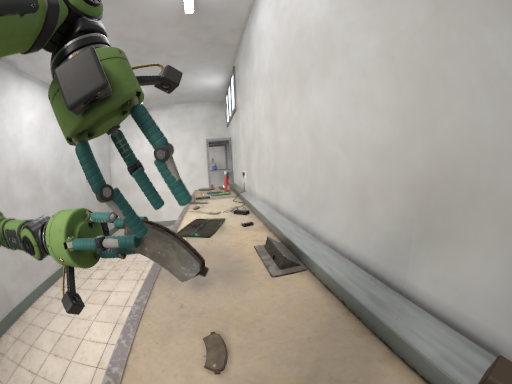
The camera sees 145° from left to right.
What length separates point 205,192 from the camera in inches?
104.78

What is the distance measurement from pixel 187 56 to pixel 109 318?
9.936ft

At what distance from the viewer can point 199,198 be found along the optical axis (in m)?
2.13

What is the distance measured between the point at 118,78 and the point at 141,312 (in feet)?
1.74

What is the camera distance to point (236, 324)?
1.275ft

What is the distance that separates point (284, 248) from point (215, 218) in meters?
0.68

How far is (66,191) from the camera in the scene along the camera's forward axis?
7.010 ft

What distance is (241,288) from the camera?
21.14 inches

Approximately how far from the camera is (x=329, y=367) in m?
0.24

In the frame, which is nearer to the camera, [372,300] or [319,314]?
[372,300]

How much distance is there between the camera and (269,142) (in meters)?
1.29

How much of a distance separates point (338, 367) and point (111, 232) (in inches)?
184.31

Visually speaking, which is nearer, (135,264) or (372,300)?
(372,300)

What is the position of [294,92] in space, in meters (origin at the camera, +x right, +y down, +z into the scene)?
(0.176, -0.456, 0.840)

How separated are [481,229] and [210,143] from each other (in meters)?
3.79

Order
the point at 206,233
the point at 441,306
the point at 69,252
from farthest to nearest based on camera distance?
the point at 206,233 > the point at 441,306 > the point at 69,252

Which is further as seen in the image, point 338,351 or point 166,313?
point 166,313

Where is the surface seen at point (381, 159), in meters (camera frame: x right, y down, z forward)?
(0.303, -0.079, 0.420)

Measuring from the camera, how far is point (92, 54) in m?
0.08

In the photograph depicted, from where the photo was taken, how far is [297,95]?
81.6cm

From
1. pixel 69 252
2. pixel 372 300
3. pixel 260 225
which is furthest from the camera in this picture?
pixel 260 225

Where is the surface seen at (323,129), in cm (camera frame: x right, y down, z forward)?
(23.7, -22.0, 66.1)

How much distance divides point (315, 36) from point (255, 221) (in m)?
1.01
